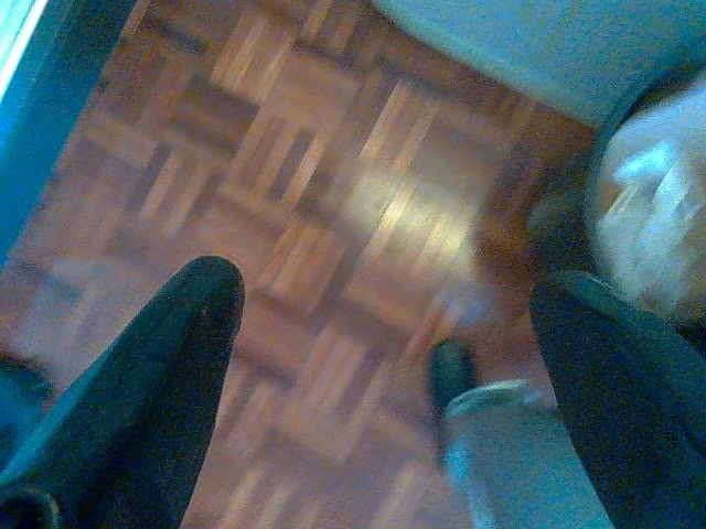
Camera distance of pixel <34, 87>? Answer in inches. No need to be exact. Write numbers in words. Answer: twenty-four inches
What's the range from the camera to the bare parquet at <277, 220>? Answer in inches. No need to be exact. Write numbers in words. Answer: twenty-six inches
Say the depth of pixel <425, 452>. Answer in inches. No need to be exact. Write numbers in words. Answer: twenty-five inches
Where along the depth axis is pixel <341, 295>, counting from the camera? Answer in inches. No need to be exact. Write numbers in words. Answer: twenty-five inches
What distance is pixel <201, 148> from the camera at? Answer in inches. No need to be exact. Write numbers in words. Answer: twenty-six inches
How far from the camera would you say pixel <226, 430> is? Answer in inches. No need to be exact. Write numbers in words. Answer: twenty-six inches
